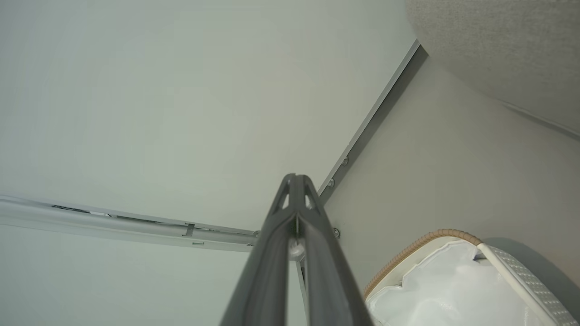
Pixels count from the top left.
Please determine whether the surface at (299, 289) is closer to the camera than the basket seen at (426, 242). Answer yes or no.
No.
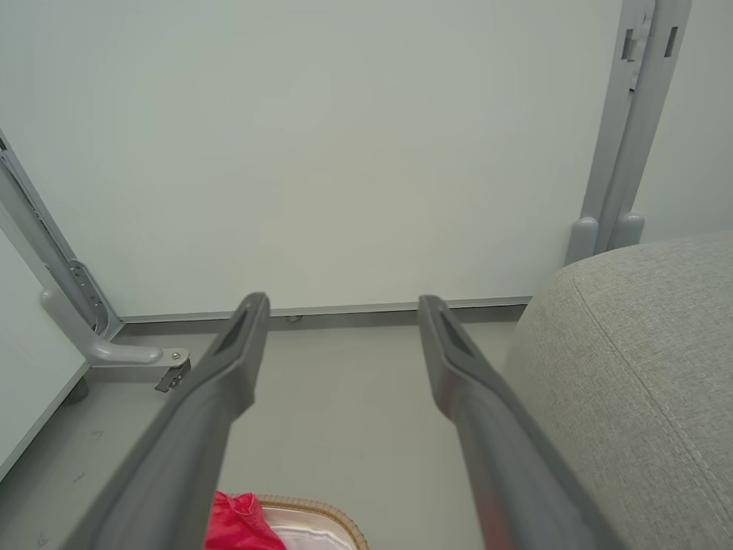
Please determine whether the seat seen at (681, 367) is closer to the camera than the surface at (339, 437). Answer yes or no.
Yes.
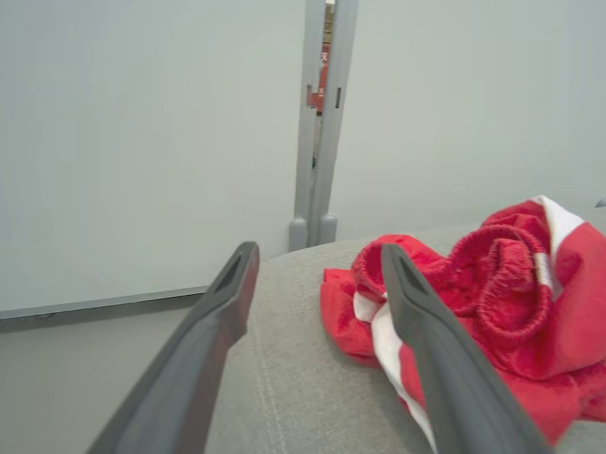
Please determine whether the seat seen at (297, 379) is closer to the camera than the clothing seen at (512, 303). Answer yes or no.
No.
